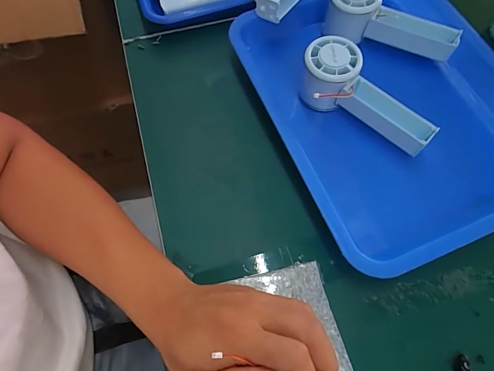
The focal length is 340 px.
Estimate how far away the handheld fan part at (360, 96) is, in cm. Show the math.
Endpoints: (306, 47), (414, 156)
Real size ≈ 15.7 cm
Size in pixels = √((414 − 306)² + (156 − 47)²) = 153 px
Depth = focal length × real size / size in pixels = 340 × 15.7 / 153 = 34.9 cm
